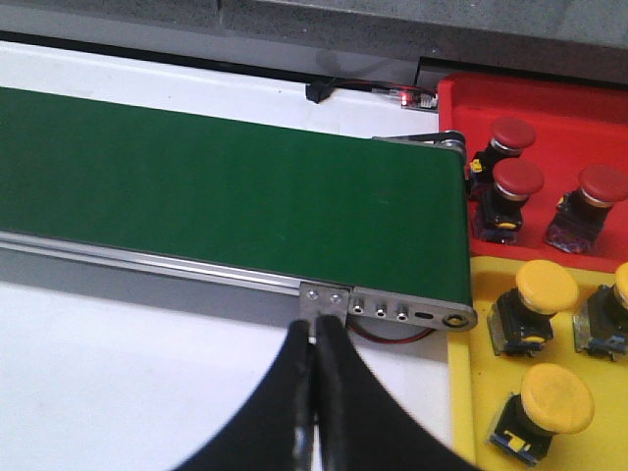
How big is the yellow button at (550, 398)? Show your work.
Actual size ≈ 3.7 cm
Endpoints: (521, 398), (592, 398)
Size in pixels = 592 - 521 = 71 px
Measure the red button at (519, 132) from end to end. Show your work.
Actual size ≈ 3.5 cm
Endpoints: (492, 132), (535, 132)
Size in pixels = 535 - 492 = 43 px
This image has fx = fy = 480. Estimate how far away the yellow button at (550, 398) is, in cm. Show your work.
Distance from the camera = focal length × actual size / size in pixels = 480 × 3.7 / 71 = 25.0 cm
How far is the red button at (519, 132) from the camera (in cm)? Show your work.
Distance from the camera = focal length × actual size / size in pixels = 480 × 3.5 / 43 = 39.1 cm
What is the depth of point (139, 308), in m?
0.372
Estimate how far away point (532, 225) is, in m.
0.440
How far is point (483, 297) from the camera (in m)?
0.383
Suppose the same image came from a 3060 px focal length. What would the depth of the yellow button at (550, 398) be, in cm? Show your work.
Distance from the camera = focal length × actual size / size in pixels = 3060 × 3.7 / 71 = 159.5 cm
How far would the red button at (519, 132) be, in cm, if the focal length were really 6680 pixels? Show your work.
Distance from the camera = focal length × actual size / size in pixels = 6680 × 3.5 / 43 = 543.7 cm
